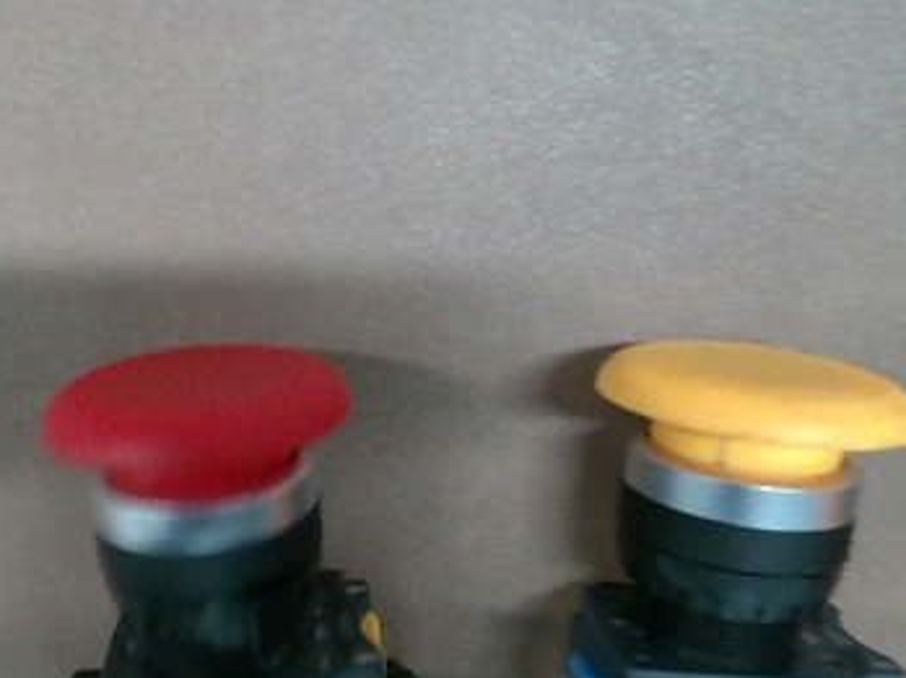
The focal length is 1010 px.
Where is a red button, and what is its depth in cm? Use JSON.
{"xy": [190, 424], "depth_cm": 11.9}
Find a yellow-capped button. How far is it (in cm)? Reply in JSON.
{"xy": [738, 411], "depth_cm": 11.4}
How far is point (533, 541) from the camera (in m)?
0.146
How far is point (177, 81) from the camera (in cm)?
13.9
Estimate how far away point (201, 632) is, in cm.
12.3
